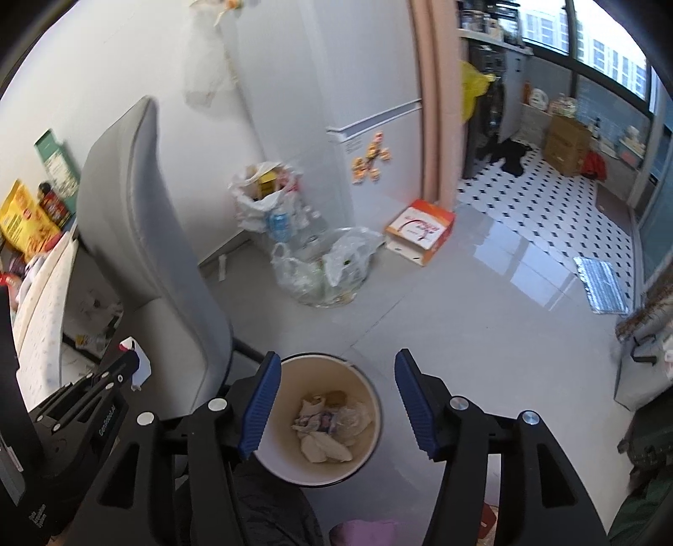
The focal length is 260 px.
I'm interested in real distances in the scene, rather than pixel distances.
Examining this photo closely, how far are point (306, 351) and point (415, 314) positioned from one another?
41.8 centimetres

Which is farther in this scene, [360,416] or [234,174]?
[234,174]

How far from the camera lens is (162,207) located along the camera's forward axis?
0.999ft

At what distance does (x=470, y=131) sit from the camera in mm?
1031

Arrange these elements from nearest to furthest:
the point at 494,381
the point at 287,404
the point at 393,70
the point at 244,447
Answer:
the point at 244,447, the point at 287,404, the point at 393,70, the point at 494,381

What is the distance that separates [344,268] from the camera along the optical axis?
828 millimetres

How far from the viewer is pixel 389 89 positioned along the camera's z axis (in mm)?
640

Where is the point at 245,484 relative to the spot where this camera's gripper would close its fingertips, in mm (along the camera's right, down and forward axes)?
(-159, 304, 202)

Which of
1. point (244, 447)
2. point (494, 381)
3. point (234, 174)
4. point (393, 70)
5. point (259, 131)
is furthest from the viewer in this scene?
point (234, 174)

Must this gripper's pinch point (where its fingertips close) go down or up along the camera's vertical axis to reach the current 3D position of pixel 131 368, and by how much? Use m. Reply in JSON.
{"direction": "down", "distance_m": 0.029}

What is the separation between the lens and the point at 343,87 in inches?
21.17

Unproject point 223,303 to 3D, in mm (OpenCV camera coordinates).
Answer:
(-510, 67, 1093)

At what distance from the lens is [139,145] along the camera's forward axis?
232mm

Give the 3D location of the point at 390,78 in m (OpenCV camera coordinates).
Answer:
(0.175, -0.674, 0.615)

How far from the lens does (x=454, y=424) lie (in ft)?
0.225

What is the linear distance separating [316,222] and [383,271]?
1.103ft

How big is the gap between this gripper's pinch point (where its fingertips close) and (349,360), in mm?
758

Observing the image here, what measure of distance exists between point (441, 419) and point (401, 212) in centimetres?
109.9

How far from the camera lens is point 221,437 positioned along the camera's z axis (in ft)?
0.212

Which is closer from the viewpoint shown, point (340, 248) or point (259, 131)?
point (340, 248)

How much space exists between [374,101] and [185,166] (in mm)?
790

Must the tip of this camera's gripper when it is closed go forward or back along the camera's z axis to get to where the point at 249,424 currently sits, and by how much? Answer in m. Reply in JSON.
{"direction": "back", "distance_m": 0.055}

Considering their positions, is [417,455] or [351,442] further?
[417,455]

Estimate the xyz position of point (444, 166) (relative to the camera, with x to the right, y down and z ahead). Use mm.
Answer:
(446, -503, 918)

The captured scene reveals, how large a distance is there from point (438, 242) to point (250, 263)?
0.869 metres

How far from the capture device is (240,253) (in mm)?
1264

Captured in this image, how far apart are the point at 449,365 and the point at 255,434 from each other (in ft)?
2.750
